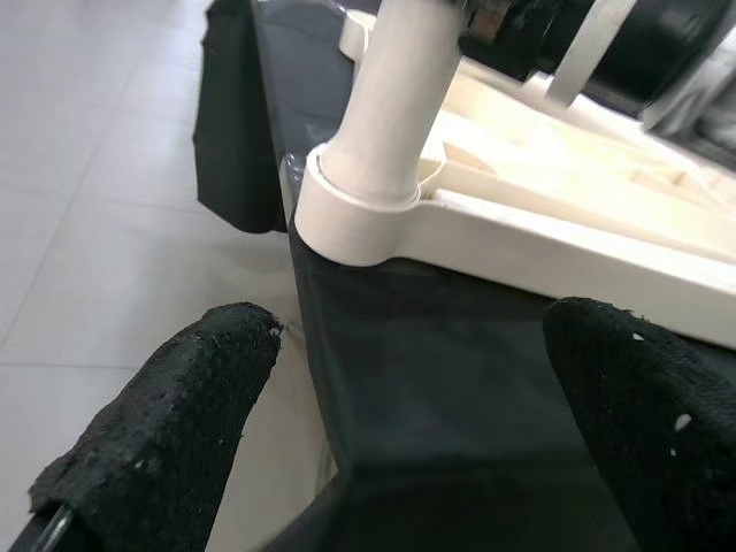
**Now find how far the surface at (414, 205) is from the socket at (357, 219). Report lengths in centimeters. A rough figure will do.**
3 cm

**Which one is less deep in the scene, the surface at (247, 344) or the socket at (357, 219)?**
the surface at (247, 344)

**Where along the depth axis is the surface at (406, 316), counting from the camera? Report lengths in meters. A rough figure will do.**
0.25 m

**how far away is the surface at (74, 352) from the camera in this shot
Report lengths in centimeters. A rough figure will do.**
84 cm

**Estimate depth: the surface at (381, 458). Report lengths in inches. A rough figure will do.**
7 in

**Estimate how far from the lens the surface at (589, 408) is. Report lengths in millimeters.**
85 mm

